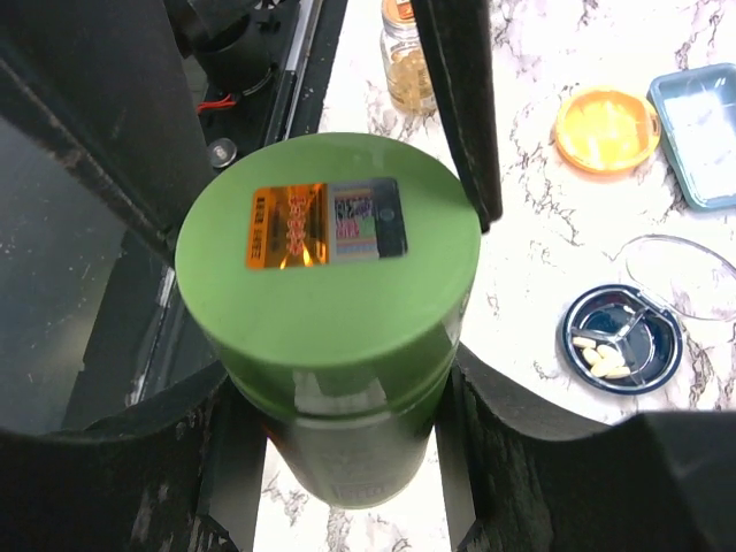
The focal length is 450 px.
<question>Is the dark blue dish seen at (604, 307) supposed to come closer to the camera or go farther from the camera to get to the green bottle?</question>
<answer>Closer</answer>
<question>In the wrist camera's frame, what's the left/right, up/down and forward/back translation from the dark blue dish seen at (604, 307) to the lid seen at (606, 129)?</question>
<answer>Right by 23 mm / up by 137 mm / forward by 40 mm</answer>
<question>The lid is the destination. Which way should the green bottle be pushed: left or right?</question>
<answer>Right</answer>
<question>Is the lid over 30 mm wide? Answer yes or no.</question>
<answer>Yes</answer>
